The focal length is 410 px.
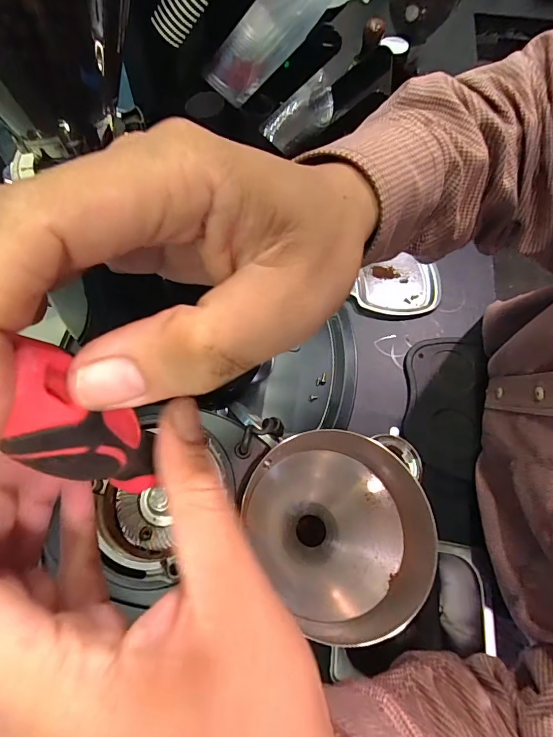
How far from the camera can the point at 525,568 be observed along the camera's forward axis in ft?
1.205

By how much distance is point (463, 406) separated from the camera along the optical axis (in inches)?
23.12

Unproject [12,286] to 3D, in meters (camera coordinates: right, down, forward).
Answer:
(-0.047, -0.015, 0.068)

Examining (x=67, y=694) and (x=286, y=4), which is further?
(x=286, y=4)

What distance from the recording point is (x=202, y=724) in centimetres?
10.9

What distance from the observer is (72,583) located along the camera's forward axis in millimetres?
151

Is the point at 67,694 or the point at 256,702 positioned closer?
the point at 67,694

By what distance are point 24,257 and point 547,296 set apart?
0.429 m

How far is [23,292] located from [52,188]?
0.021 metres

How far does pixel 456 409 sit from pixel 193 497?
1.729 ft

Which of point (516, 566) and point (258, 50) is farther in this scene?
point (258, 50)

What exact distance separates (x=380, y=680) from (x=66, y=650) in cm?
22.6

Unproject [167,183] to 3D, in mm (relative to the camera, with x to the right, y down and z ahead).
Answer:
(-25, -42, 88)

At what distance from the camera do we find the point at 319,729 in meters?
0.133

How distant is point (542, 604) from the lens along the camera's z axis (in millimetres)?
334

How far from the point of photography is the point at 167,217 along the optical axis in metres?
0.090

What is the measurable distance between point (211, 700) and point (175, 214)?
0.411ft

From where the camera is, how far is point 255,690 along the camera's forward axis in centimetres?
12.2

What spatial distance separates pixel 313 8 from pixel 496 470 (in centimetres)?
54.9

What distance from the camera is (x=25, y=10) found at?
0.492 feet

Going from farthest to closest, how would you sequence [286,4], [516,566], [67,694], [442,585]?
[442,585]
[286,4]
[516,566]
[67,694]

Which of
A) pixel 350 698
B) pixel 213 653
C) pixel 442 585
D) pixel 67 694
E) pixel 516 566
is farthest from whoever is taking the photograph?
pixel 442 585

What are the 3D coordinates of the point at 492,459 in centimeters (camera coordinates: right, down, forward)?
(22.5, 9.3, 45.6)
